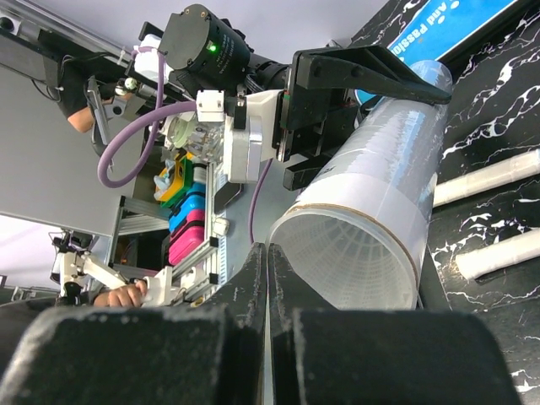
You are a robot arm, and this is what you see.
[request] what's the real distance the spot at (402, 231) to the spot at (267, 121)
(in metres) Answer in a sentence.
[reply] My estimate is 0.168m.
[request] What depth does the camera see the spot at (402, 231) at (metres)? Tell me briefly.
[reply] About 0.125m.
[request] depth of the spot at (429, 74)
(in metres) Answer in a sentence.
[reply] Its depth is about 0.304m.
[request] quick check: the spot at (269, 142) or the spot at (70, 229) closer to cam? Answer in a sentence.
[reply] I'd say the spot at (269, 142).
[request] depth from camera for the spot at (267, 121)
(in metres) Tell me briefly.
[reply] Roughly 0.265m from the viewpoint.
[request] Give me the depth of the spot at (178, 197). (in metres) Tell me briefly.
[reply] Estimated at 2.345m.
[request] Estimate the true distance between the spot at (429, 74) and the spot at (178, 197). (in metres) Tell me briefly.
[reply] Just about 2.200m.
